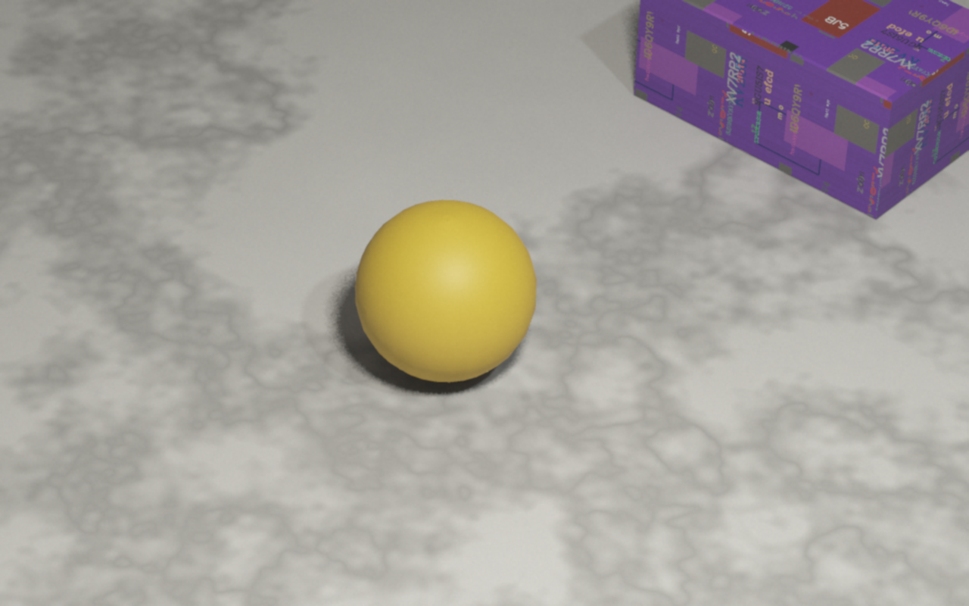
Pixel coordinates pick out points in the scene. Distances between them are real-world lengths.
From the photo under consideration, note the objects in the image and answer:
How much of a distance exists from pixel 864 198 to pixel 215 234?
25.8 cm

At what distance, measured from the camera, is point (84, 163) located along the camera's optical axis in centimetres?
119.0

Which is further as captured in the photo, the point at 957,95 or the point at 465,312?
the point at 957,95

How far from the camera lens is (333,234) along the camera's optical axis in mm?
1157

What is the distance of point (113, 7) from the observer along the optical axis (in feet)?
4.195

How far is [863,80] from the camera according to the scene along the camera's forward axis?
1.146 metres

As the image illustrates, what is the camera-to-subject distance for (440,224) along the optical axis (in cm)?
105.5

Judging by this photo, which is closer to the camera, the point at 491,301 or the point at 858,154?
the point at 491,301

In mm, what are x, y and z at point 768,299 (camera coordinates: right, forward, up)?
(109, 1132, 1)

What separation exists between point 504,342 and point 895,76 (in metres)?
0.204

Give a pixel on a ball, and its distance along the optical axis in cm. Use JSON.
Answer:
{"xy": [446, 290], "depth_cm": 104.5}

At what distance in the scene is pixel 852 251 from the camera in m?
1.156

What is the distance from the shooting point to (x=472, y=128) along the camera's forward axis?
3.986ft

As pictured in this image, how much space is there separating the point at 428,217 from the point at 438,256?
0.019 m

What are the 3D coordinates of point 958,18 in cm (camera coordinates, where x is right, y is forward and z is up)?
(19.0, 118.1, 11.4)

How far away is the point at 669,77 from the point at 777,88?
0.190 feet

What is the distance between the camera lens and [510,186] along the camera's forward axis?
1.184m

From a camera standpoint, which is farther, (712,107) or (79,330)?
(712,107)
